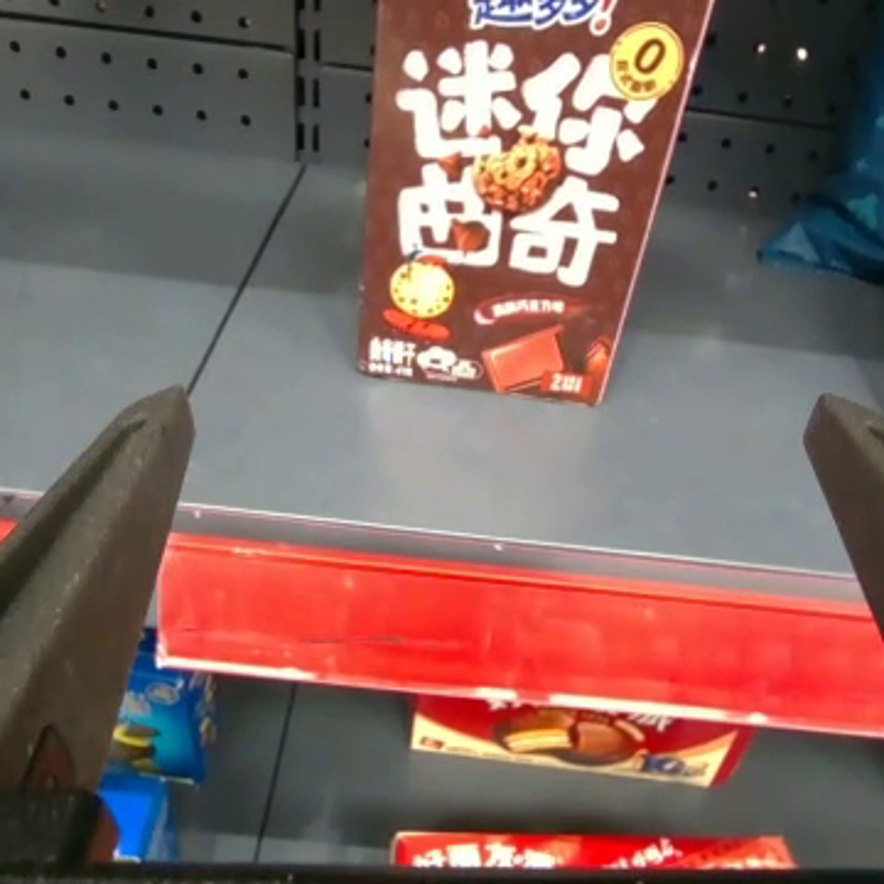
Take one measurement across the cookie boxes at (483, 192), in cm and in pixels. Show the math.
Physical size ≈ 8.7 cm
Edges: (370, 186), (656, 202)
Size in pixels = √((656 - 370)² + (202 - 186)²) = 286 px
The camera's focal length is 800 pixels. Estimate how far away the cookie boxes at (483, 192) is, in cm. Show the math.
Distance from the camera = focal length × physical size / size in pixels = 800 × 8.7 / 286 = 24.3 cm
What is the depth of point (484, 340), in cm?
27.0
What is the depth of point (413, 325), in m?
0.270
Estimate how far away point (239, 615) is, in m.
0.231
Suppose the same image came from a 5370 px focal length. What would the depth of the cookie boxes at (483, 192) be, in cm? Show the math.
Distance from the camera = focal length × physical size / size in pixels = 5370 × 8.7 / 286 = 163.4 cm
